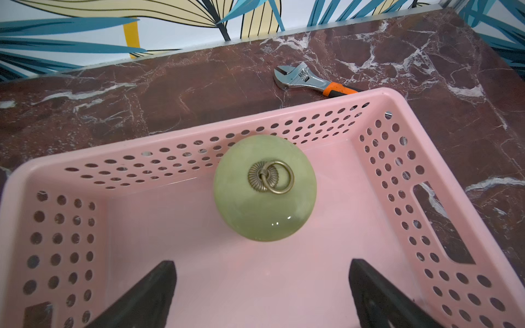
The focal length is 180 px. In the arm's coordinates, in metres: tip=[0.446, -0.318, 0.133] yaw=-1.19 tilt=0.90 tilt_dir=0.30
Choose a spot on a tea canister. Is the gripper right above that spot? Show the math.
Tea canister: pixel (256, 216)
Where the gripper would land: (251, 259)
Gap right in the image ~ -0.002 m
Gap up in the image ~ 0.028 m
Image right, in the arm's axes = (cos(yaw), sin(yaw)) = (cos(-1.19), sin(-1.19)) = (0.372, -0.928)
Image up, in the arm's axes = (-sin(yaw), cos(yaw)) = (0.928, 0.372)
Move = gap right * image right + gap up * image up = -0.002 * (0.372, -0.928) + 0.028 * (0.928, 0.372) = (0.025, 0.012) m
Goal = tip + move = (0.446, -0.318) + (0.025, 0.012) = (0.471, -0.306) m
Distance to move = sqrt(0.025**2 + 0.012**2) = 0.028 m
Lined up (within 0.02 m)? 0.028 >= 0.02, so no
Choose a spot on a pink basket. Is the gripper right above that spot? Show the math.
Pink basket: pixel (170, 158)
Where the gripper would land: (251, 259)
Gap right in the image ~ -0.082 m
Gap up in the image ~ 0.085 m
Image right, in the arm's axes = (cos(yaw), sin(yaw)) = (cos(-1.19), sin(-1.19)) = (0.372, -0.928)
Image up, in the arm's axes = (-sin(yaw), cos(yaw)) = (0.928, 0.372)
Move = gap right * image right + gap up * image up = -0.082 * (0.372, -0.928) + 0.085 * (0.928, 0.372) = (0.048, 0.108) m
Goal = tip + move = (0.446, -0.318) + (0.048, 0.108) = (0.494, -0.210) m
Distance to move = sqrt(0.048**2 + 0.108**2) = 0.118 m
Lined up (within 0.02 m)? 0.118 >= 0.02, so no
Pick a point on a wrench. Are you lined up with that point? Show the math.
Wrench: pixel (307, 79)
Where the gripper would land: (251, 259)
Gap right in the image ~ 0.081 m
Gap up in the image ~ 0.236 m
Image right, in the arm's axes = (cos(yaw), sin(yaw)) = (cos(-1.19), sin(-1.19)) = (0.372, -0.928)
Image up, in the arm's axes = (-sin(yaw), cos(yaw)) = (0.928, 0.372)
Move = gap right * image right + gap up * image up = 0.081 * (0.372, -0.928) + 0.236 * (0.928, 0.372) = (0.249, 0.013) m
Goal = tip + move = (0.446, -0.318) + (0.249, 0.013) = (0.695, -0.305) m
Distance to move = sqrt(0.249**2 + 0.013**2) = 0.249 m
Lined up (within 0.02 m)? 0.249 >= 0.02, so no
